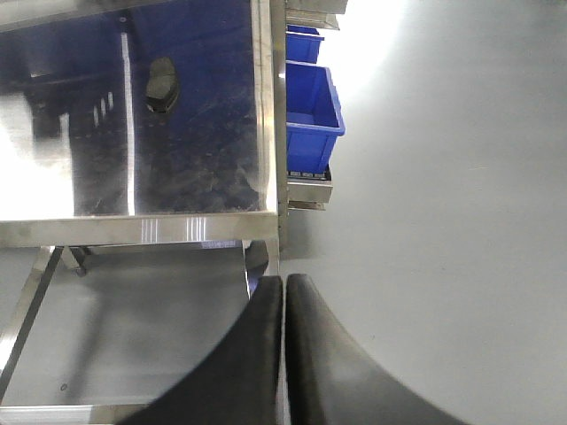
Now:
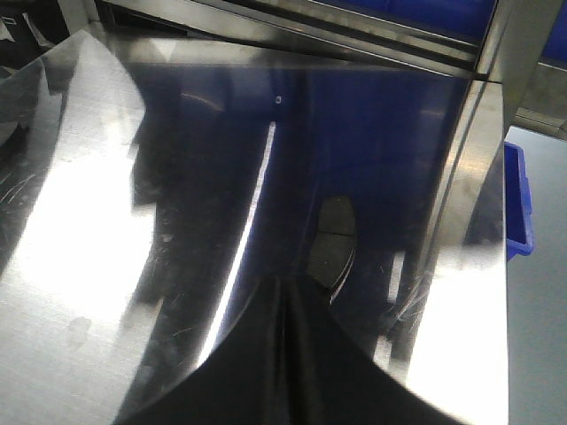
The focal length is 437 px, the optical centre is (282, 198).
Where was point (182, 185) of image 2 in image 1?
[45, 75]
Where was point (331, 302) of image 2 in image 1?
[168, 109]
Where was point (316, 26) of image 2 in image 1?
out of view
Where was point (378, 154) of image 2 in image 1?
[187, 38]
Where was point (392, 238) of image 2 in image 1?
[201, 75]
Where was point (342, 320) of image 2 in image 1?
[174, 114]
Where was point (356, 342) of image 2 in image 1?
[185, 121]
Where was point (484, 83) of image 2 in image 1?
out of view
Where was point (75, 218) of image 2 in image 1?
out of view
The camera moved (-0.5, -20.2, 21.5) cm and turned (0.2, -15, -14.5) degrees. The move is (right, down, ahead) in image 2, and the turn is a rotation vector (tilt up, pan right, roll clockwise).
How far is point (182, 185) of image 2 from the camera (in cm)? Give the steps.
In image 1: (45, 75)
Lens distortion: small
Corrected for the turn = (45, 75) rotated by (-0.2, 15, 14.5) degrees = (210, 50)
Disparity in y = 50 - 185 = -135 px
Pixels from centre = 50 - 198 = -148 px
Depth = (focal length * move down - pixels from centre * move ahead) / disparity = (437 * (-20.2) - (-148) * 21.5) / (-135) = (-8827.4 - (-3182)) / (-135) = -5645.4 / (-135) = 41.8 cm
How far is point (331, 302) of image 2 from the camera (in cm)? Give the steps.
In image 1: (168, 109)
Lens distortion: small
Corrected for the turn = (168, 109) rotated by (-0.2, 15, 14.5) degrees = (309, 102)
Disparity in y = 102 - 302 = -200 px
Pixels from centre = 102 - 198 = -96 px
Depth = (focal length * move down - pixels from centre * move ahead) / disparity = (437 * (-20.2) - (-96) * 21.5) / (-200) = (-8827.4 - (-2064)) / (-200) = -6763.4 / (-200) = 33.8 cm
